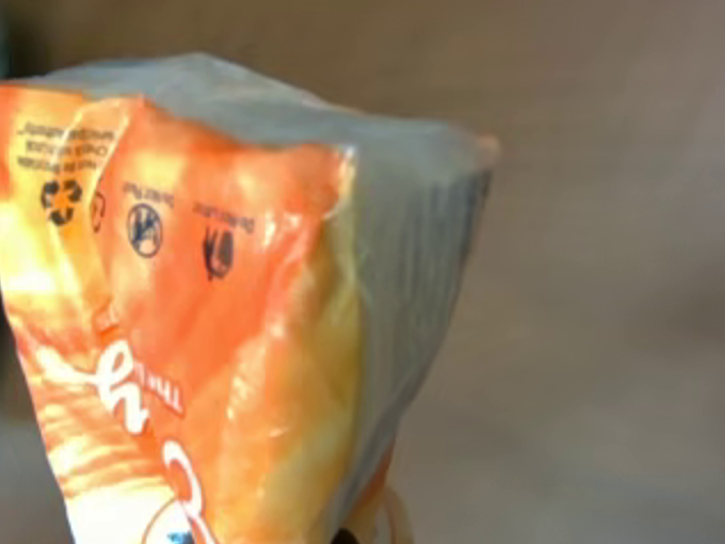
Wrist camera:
Camera-to-spot at pixel column 172, row 213 range?
Answer: 7.9cm
For this photo, is the spot at pixel column 339, row 266 or the spot at pixel column 591, row 97 closer to the camera?
Answer: The spot at pixel column 339, row 266
Depth of the spot at pixel column 394, row 19 from the viewer?
Answer: 42.4cm
How far back from the lens is the spot at pixel column 508, row 339?
Answer: 38.2cm
From the camera, how far is the spot at pixel column 550, row 211?
Answer: 37.4cm
So how far is the spot at pixel column 508, row 339 from the spot at pixel column 172, row 213?
Answer: 31.9cm
